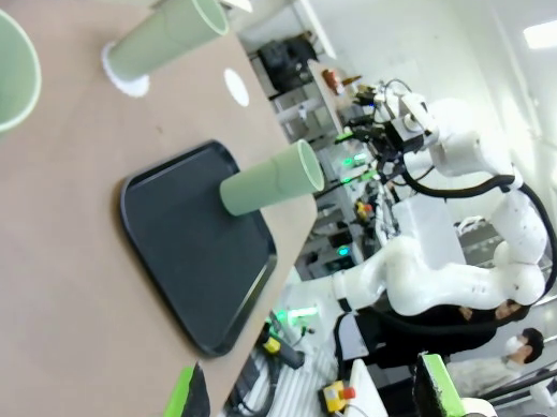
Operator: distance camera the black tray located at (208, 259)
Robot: Maybe 0.56 meters.
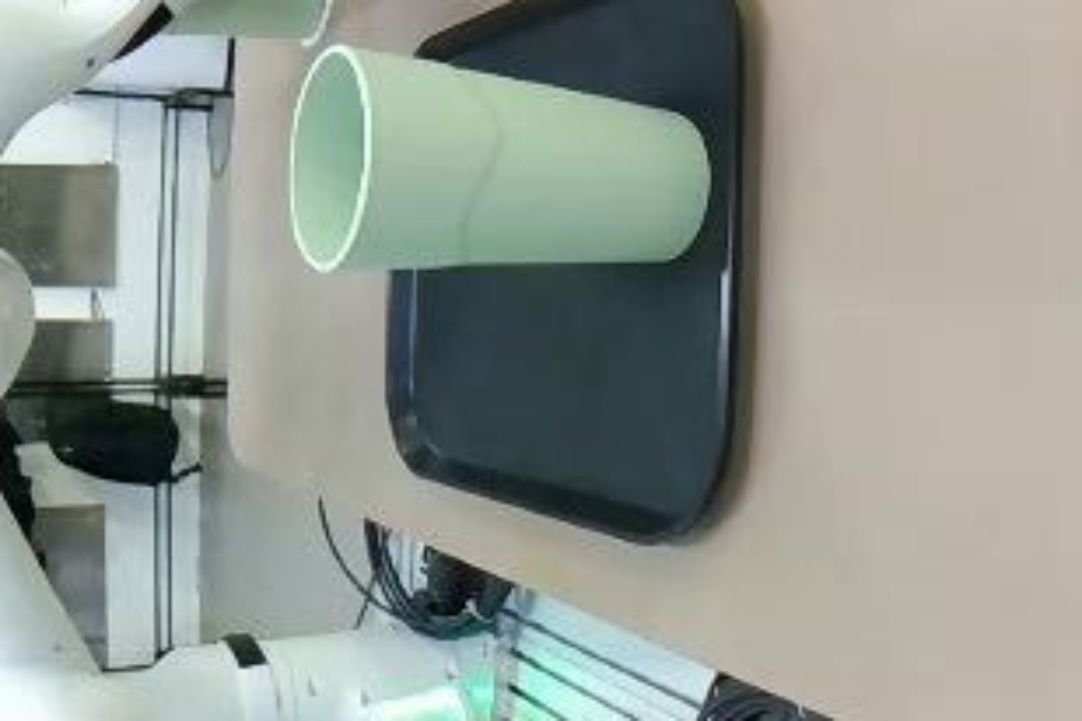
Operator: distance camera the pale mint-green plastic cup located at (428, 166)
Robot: Maybe 0.45 meters.
